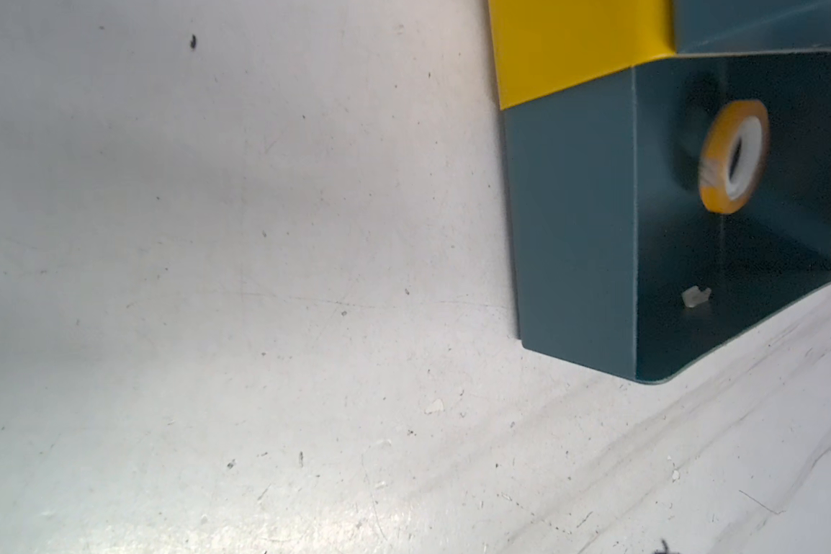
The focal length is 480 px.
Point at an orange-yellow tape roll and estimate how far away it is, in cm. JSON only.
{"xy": [737, 135], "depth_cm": 24.2}
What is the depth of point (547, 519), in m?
0.255
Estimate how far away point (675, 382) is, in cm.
31.3
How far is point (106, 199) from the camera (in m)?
0.134
